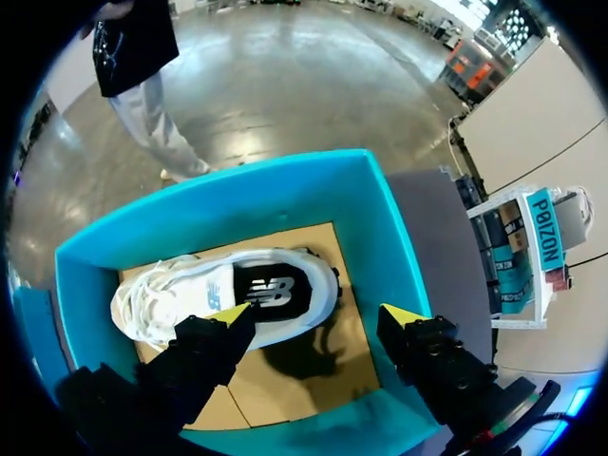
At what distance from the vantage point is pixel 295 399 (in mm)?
206

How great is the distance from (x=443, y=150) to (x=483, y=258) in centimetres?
119.1

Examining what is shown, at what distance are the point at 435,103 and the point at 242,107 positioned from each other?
2353mm

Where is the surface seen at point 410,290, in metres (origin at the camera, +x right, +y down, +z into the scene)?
(0.074, 0.045, 0.142)

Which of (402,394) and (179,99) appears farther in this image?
(179,99)

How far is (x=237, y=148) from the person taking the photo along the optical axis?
1.17 metres

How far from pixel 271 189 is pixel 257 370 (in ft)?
0.74

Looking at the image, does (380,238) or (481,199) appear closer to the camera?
(380,238)

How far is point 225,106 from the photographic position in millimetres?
1258

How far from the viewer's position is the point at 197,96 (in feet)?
4.10

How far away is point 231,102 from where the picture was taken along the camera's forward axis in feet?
4.20

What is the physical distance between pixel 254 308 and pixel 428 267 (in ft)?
0.92

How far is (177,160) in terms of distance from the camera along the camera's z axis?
70.3 centimetres

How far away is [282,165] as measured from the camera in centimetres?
13.7

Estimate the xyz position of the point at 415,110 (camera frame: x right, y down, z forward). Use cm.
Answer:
(106.6, -133.8, 168.1)

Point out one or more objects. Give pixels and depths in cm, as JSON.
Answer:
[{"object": "sneaker", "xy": [228, 294], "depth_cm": 13.8}]

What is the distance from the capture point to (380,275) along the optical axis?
186mm

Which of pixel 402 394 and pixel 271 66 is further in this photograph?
pixel 271 66
